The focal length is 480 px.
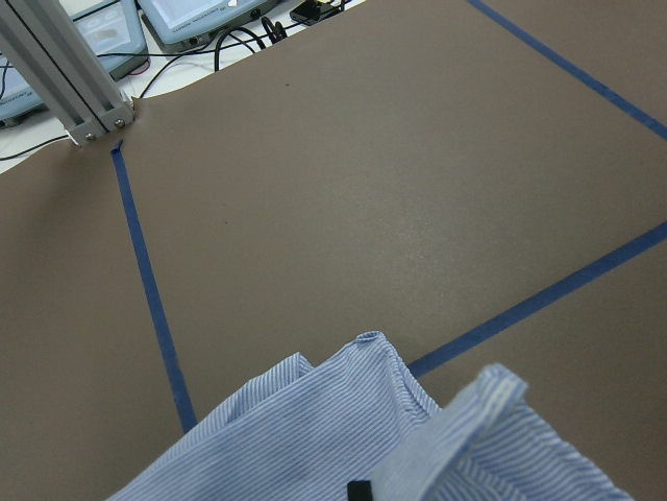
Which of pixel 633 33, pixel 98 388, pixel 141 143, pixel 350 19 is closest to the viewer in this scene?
pixel 98 388

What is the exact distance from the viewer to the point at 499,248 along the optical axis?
0.332m

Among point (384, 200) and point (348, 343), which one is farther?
point (384, 200)

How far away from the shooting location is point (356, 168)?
0.405 meters

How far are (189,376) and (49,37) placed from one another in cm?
32.0

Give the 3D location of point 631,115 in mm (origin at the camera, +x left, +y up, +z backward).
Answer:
(-230, 104, -373)

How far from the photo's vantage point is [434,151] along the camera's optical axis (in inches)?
15.59

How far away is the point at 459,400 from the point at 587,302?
10.6cm

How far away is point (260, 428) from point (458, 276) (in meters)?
0.160

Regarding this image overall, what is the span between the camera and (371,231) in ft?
1.194

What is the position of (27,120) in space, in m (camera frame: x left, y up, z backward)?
(0.488, 0.204, -0.762)

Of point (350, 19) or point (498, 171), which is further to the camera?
point (350, 19)

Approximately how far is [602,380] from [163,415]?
26.9 cm

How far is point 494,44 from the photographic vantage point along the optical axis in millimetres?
457

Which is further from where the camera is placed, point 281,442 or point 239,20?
point 239,20

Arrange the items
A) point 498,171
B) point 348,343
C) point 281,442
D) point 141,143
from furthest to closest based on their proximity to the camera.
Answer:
point 141,143 → point 498,171 → point 348,343 → point 281,442

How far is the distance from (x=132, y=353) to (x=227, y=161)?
19.0 cm

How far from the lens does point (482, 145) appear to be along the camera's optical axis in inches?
15.32

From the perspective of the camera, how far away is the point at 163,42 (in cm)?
75.6

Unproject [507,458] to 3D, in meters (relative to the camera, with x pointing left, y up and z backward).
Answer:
(-0.089, -0.109, -0.250)

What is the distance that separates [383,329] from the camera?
0.316 metres

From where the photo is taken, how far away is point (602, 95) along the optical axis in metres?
0.391

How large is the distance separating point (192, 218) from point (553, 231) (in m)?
0.285
